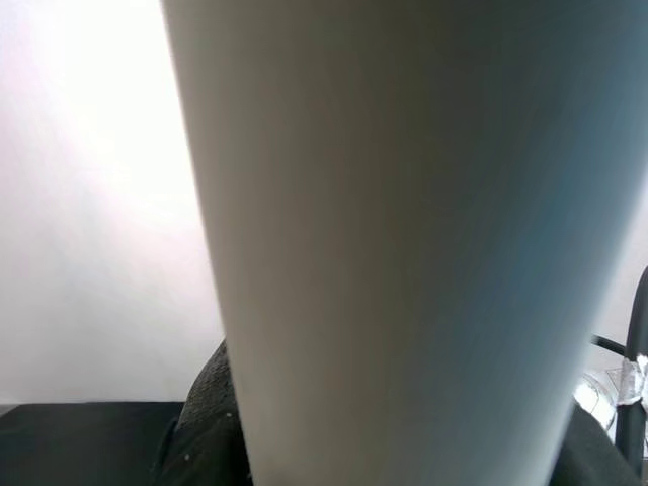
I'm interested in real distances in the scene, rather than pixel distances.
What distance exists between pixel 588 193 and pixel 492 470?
0.043 m

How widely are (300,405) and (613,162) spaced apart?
5.2 cm

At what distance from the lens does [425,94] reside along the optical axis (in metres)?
0.046

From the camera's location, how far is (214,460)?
0.062m

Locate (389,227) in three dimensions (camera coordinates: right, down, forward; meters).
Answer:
(0.007, -0.002, 0.050)

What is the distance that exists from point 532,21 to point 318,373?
5.0 cm

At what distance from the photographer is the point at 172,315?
0.590 metres

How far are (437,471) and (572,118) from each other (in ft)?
0.169

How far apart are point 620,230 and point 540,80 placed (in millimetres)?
28

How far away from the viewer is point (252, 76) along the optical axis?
5.0cm

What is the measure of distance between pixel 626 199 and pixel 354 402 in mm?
45

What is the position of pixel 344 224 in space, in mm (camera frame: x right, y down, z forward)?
(2, -2, 50)

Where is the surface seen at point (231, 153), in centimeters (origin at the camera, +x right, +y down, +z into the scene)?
(-1.2, -1.1, 5.4)

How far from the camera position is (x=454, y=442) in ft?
0.198

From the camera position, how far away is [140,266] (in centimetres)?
57.7

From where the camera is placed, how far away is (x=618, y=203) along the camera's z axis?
52mm

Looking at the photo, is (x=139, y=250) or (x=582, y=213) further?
(x=139, y=250)

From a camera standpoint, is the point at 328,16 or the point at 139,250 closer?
the point at 328,16

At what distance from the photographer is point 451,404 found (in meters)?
0.058

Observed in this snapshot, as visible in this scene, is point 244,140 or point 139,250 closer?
point 244,140

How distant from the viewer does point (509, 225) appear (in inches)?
1.98
